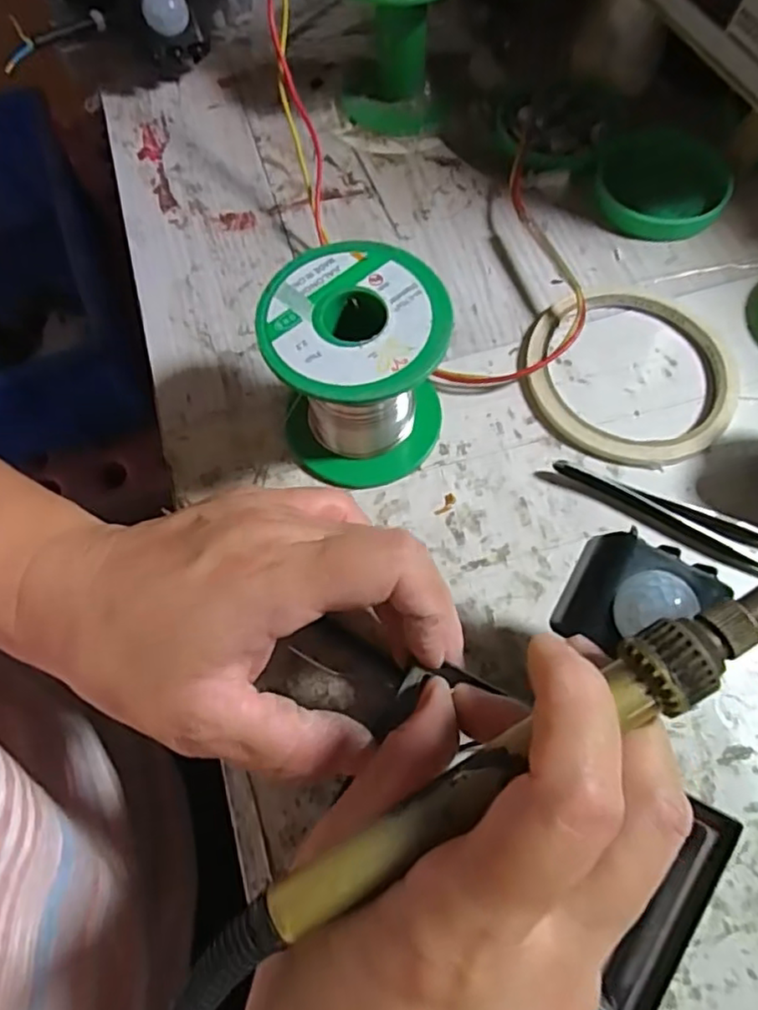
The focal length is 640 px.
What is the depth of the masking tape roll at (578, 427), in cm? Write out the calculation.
Edge pixels: (521, 380), (737, 380)
True size ≈ 9.7 cm
Apparent size = 737 - 521 = 216 px
Depth = focal length * true size / apparent size = 640 * 9.7 / 216 = 28.7 cm
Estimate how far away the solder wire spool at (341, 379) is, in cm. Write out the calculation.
Edge pixels: (353, 241), (353, 489)
True size ≈ 9.9 cm
Apparent size = 489 - 241 = 248 px
Depth = focal length * true size / apparent size = 640 * 9.9 / 248 = 25.5 cm
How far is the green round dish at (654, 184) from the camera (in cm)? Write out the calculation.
Edge pixels: (593, 184), (733, 184)
True size ≈ 7.2 cm
Apparent size = 733 - 593 = 140 px
Depth = focal length * true size / apparent size = 640 * 7.2 / 140 = 32.9 cm
